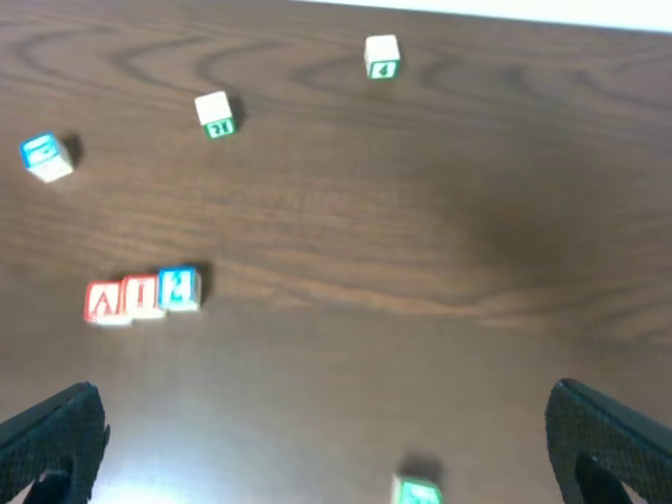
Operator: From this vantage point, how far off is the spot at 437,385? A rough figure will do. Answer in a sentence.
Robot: It's roughly 39 cm from the lens.
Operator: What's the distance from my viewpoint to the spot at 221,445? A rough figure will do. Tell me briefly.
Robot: 37 cm or so.
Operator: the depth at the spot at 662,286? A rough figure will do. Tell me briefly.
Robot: About 43 cm.
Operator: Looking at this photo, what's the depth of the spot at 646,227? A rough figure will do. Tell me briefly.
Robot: Looks like 45 cm.
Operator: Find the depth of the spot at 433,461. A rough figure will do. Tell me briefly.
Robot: 38 cm.
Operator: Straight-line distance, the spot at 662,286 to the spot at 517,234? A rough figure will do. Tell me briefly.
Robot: Around 14 cm, point to point.
